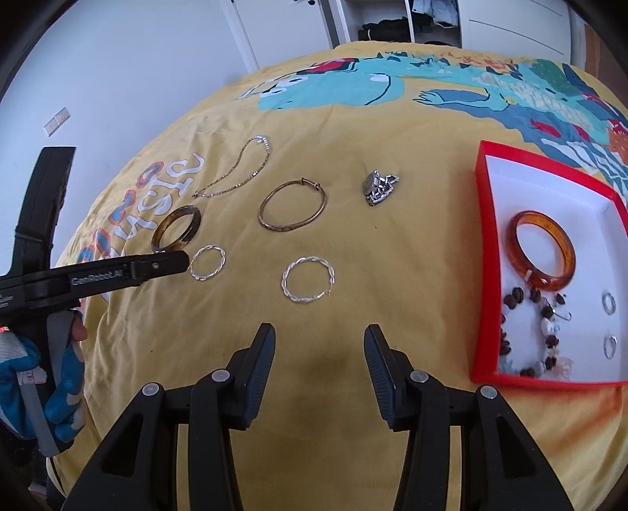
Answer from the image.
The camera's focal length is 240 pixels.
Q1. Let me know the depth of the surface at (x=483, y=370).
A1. It's about 10.0 cm away.

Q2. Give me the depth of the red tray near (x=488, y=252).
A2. Around 13.7 cm.

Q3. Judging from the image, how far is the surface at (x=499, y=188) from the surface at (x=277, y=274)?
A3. My estimate is 22.3 cm.

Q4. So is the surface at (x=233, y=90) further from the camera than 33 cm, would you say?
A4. yes

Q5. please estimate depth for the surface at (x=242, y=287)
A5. 18.8 cm or so.

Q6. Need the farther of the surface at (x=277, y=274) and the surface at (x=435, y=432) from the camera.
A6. Looks like the surface at (x=277, y=274).

